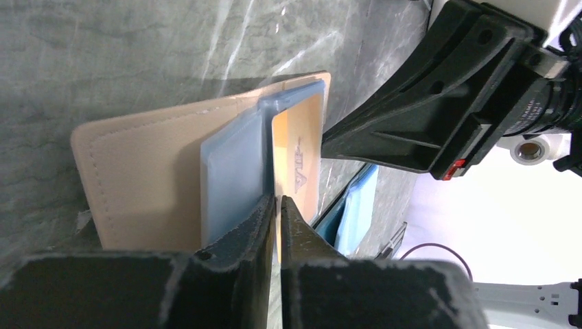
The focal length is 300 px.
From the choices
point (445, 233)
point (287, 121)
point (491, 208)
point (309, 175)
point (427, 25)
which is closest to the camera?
point (287, 121)

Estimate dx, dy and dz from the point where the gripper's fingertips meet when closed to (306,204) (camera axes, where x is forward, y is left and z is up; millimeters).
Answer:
(50, -17, -8)

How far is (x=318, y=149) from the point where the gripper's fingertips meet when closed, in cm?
6.1

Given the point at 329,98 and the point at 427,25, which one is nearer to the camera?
the point at 329,98

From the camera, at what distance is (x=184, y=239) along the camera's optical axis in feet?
0.40

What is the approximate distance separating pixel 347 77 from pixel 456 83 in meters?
0.09

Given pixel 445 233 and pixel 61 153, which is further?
pixel 445 233

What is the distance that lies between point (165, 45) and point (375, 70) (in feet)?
0.73

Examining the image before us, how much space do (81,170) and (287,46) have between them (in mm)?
113

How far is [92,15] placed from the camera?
0.265 feet

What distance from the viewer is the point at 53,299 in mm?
31

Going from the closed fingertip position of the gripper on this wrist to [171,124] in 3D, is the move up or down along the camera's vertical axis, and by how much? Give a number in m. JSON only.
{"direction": "up", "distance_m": 0.032}

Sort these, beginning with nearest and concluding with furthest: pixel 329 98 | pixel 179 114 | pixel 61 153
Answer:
pixel 61 153 < pixel 179 114 < pixel 329 98

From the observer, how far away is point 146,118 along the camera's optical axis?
0.10 m

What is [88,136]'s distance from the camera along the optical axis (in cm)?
8.5

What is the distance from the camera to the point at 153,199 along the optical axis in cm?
10.4

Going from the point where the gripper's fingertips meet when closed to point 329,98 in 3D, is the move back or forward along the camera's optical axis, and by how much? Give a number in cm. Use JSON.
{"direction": "forward", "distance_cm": 6.5}

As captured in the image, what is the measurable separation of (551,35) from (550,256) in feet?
2.51

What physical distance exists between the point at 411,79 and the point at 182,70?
13.8cm

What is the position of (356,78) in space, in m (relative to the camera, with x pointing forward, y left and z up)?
(0.248, -0.056, 0.074)

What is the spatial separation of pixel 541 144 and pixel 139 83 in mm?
427

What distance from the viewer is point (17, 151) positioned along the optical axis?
76 mm

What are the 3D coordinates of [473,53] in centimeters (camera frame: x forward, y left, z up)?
(15.6, -9.8, 6.0)

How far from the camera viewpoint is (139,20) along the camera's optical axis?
9.1cm

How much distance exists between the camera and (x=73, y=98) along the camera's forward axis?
0.08 m

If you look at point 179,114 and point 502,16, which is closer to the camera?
point 179,114

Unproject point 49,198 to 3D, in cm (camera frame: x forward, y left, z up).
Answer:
(8.5, 7.0, -0.9)
